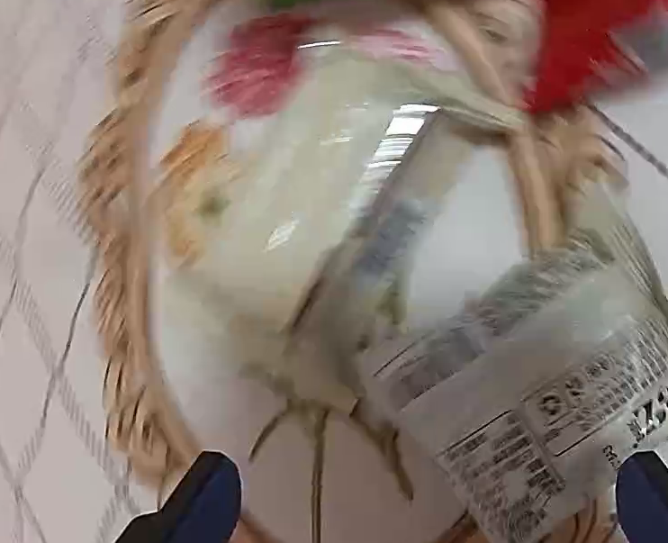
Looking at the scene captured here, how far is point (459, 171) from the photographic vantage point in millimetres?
167

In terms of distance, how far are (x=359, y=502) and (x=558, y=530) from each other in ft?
0.205

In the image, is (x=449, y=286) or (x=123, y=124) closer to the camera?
(x=449, y=286)

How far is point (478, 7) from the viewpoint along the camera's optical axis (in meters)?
0.165

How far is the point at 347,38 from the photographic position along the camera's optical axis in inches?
7.09

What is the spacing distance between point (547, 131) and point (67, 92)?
0.724ft

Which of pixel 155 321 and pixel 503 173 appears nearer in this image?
pixel 503 173

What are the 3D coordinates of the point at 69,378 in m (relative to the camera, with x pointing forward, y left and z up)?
(0.230, 0.123, -0.046)

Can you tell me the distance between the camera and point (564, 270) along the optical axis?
149 millimetres

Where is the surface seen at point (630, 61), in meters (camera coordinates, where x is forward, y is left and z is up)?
(0.144, -0.089, 0.067)

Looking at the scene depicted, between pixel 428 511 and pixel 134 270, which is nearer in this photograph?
pixel 428 511

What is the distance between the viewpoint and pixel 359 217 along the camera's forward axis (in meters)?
0.176

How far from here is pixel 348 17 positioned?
0.581 ft

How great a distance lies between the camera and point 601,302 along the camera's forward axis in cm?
14.3

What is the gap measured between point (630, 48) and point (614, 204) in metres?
0.051

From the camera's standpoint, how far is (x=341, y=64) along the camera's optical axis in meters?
0.184

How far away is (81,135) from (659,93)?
0.235 metres

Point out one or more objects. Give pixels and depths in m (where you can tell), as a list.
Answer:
- clear labelled packet [553,383]
- red packet [611,27]: 0.143 m
